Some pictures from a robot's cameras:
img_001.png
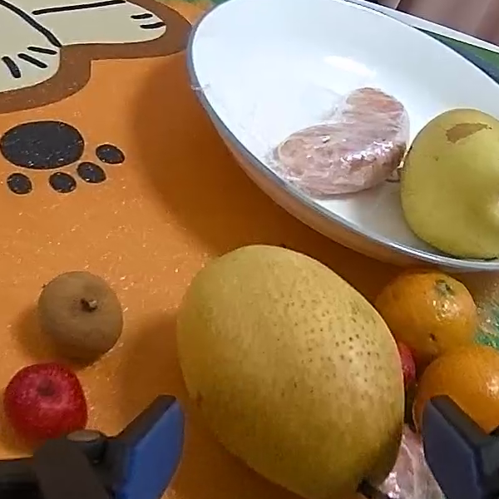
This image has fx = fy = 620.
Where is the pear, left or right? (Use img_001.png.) right
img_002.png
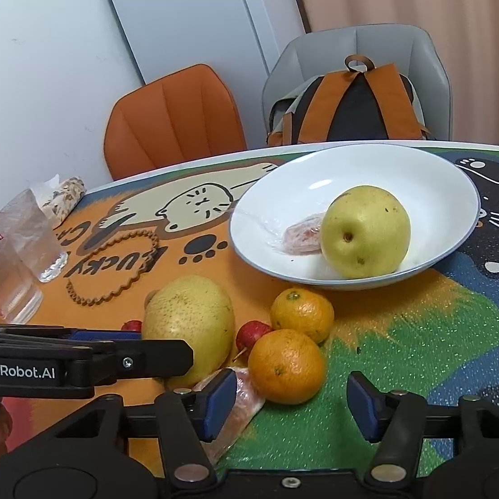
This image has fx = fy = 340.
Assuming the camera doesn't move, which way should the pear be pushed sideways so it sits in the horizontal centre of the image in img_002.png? left
